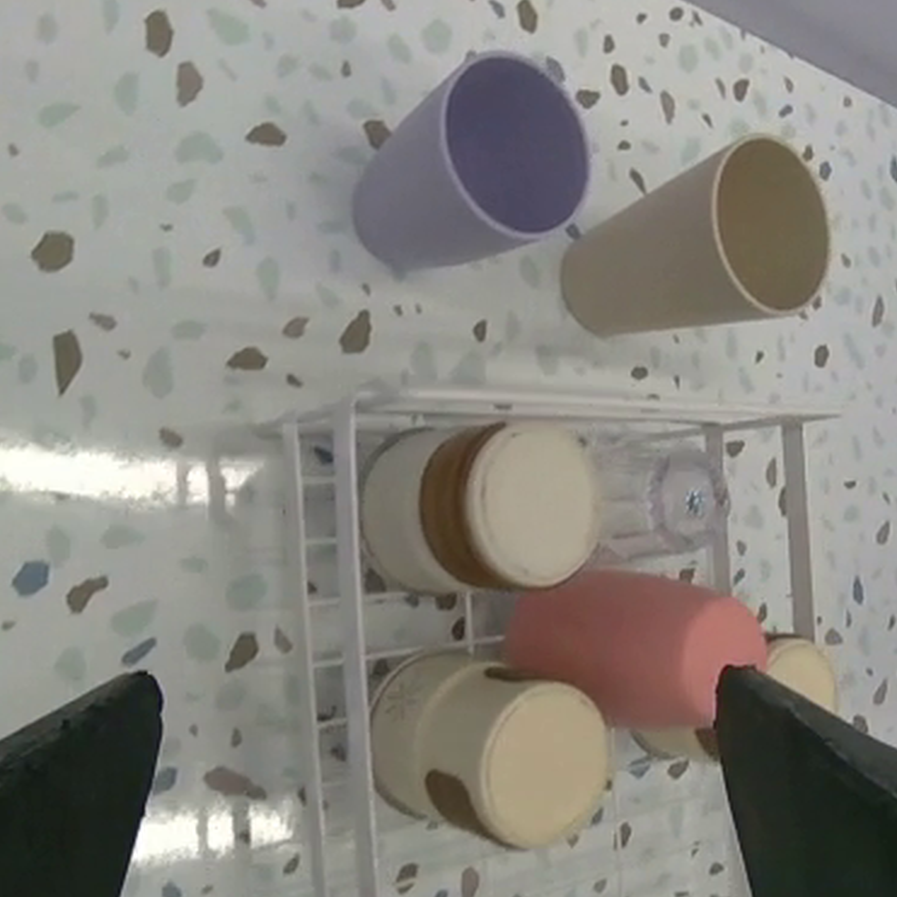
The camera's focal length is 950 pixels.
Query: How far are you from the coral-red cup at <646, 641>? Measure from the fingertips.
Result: about 0.249 metres
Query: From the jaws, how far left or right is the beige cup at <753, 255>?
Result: 0.148 metres to the right
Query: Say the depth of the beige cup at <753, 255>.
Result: about 0.496 metres
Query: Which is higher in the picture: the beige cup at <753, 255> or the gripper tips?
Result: the beige cup at <753, 255>
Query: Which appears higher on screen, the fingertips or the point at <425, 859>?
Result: the fingertips
